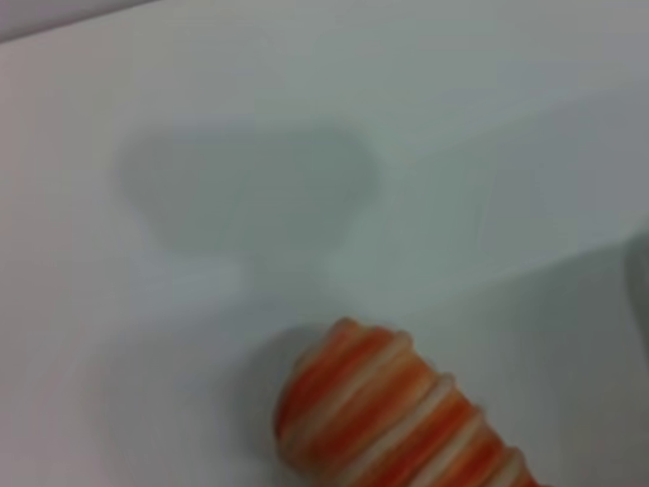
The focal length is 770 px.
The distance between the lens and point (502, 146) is 32.9 cm.
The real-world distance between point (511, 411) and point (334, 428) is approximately 8.7 cm.
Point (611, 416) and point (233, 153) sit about 18.2 cm from each other.
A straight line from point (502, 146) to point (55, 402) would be 20.7 cm long.
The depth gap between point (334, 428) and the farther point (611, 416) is 5.5 cm.
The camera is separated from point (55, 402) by 28.9 cm.
